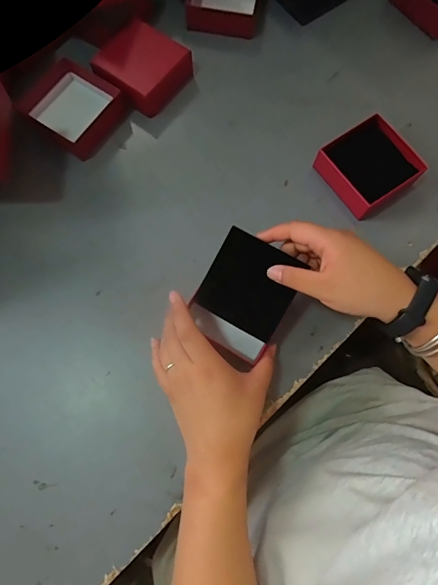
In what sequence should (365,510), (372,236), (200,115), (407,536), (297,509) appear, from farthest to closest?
1. (200,115)
2. (372,236)
3. (297,509)
4. (365,510)
5. (407,536)

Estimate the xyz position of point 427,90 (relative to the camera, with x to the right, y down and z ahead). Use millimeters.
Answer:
(273, -264, 495)

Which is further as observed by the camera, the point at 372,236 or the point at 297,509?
the point at 372,236

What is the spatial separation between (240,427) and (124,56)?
0.439m

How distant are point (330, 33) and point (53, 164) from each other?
395mm

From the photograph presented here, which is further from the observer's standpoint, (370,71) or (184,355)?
(370,71)

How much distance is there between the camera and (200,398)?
1.053ft

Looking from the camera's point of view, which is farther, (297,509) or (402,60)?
(402,60)

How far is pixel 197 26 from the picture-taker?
0.494 meters

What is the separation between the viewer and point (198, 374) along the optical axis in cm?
32.5

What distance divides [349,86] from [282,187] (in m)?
0.183

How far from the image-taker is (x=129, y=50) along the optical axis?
45.5 centimetres

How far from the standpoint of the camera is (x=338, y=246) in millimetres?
316

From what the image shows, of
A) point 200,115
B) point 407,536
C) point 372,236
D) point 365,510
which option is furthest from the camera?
point 200,115

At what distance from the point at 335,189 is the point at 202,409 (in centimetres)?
29.1

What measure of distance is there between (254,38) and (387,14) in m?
0.190

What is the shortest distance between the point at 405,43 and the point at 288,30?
0.158 metres

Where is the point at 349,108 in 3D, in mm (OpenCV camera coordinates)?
(171, -242, 497)

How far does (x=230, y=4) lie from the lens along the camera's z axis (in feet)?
1.711

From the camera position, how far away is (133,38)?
1.509ft

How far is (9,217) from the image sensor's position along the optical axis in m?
0.423

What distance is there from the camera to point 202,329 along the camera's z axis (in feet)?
1.307

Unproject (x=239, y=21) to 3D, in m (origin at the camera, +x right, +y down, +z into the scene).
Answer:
(0.026, -0.345, 0.482)
